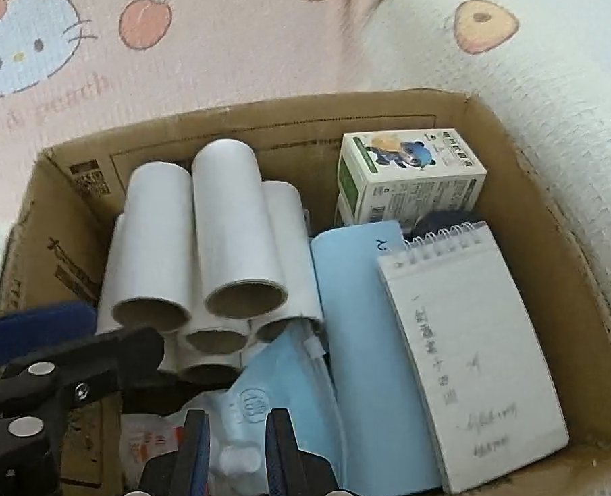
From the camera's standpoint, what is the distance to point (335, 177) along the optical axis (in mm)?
268

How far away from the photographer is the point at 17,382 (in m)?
0.075

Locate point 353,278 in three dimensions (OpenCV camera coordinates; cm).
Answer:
(2.6, 1.6, 22.0)

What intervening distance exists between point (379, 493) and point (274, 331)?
0.333 feet

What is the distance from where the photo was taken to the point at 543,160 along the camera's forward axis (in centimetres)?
19.1

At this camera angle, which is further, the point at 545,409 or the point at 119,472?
the point at 119,472

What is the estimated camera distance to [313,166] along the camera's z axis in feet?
0.858

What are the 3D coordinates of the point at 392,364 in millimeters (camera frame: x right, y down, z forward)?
(44, 55, 195)

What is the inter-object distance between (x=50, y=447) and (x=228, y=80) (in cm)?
46.9

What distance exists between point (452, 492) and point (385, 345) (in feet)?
0.261

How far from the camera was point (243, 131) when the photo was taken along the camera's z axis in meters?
0.236

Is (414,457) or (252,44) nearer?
(414,457)

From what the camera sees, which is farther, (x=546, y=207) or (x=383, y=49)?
(x=383, y=49)

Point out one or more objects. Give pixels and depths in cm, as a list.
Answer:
- open cardboard box (589,288): 16.0 cm
- spiral notepad (468,350): 18.5 cm
- small green-and-white carton (410,181): 22.2 cm
- light blue sheet (368,343): 20.2 cm
- blue face mask (286,390): 20.2 cm

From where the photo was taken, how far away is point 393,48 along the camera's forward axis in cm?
32.5

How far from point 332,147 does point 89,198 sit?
16.0cm

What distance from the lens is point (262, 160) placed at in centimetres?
25.2

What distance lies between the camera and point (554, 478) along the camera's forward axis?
137mm
